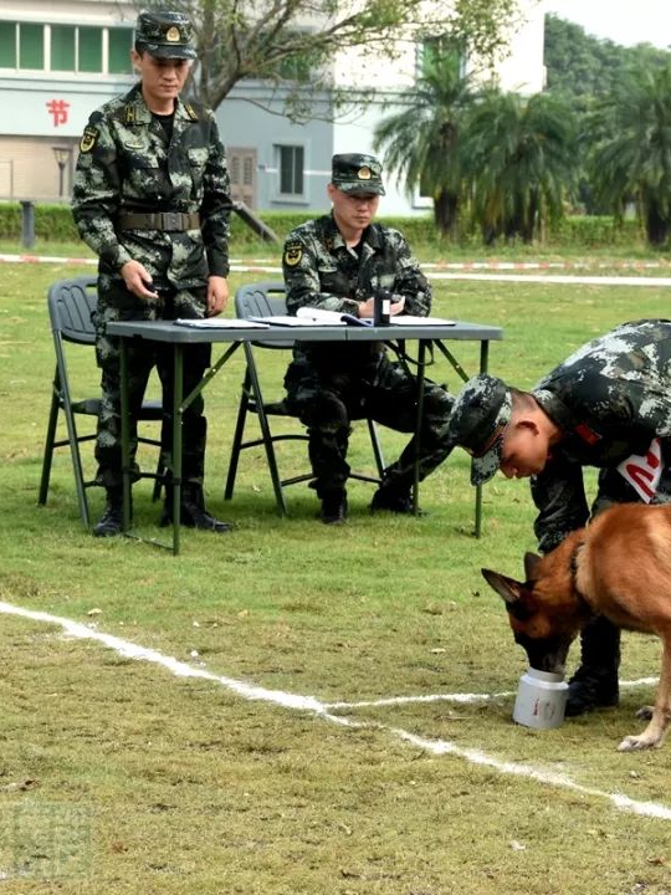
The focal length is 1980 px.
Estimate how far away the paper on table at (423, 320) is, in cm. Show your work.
Edge pixels: (389, 320), (454, 321)
Physical size ≈ 33.7 cm
Size in pixels = √((454 − 389)² + (321 − 320)²) = 65 px
Distance = focal length × physical size / size in pixels = 1980 × 33.7 / 65 = 1026.6 cm
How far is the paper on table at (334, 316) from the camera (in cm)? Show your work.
Edge pixels: (296, 313), (372, 325)
Physical size ≈ 38.8 cm
Size in pixels = √((372 − 296)² + (325 − 313)²) = 77 px
Distance = focal length × physical size / size in pixels = 1980 × 38.8 / 77 = 997.7 cm
